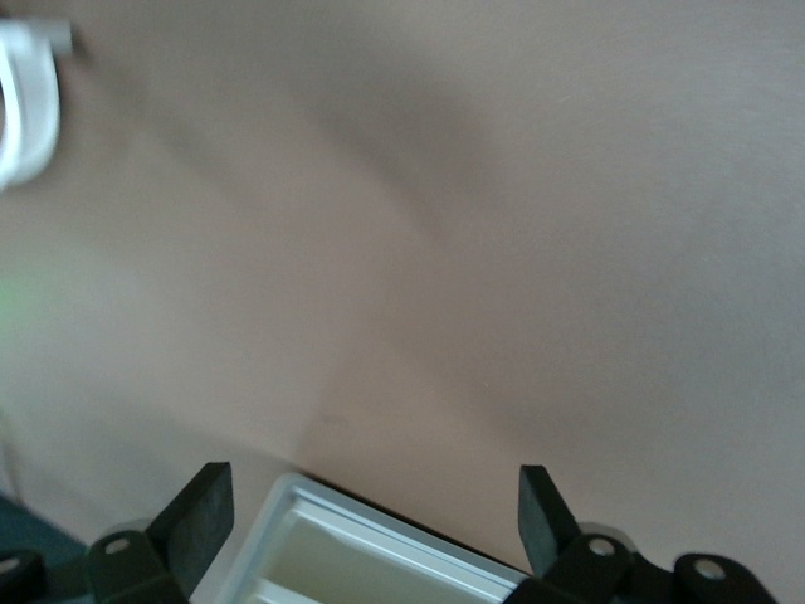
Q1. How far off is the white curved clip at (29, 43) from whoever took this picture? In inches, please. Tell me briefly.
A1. Roughly 8.9 in from the viewpoint.

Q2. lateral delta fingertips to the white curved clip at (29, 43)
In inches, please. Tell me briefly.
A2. It's 6.5 in left.

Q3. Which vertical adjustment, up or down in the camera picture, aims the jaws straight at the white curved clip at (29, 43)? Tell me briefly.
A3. It's up.

